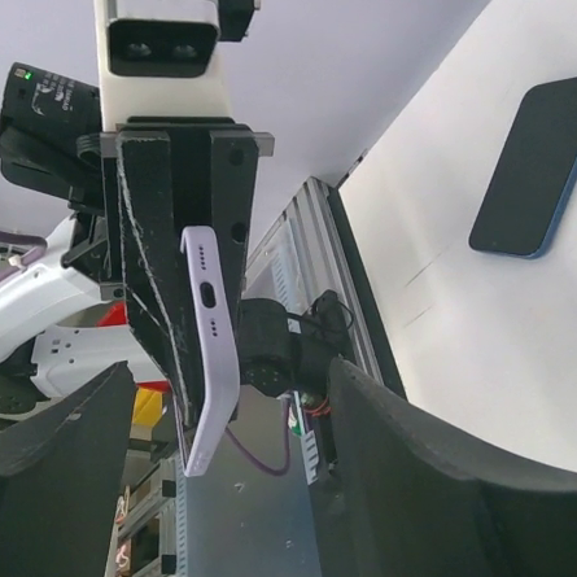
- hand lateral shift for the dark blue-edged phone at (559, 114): right by 25.4 cm
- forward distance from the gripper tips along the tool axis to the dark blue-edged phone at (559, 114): 28.6 cm
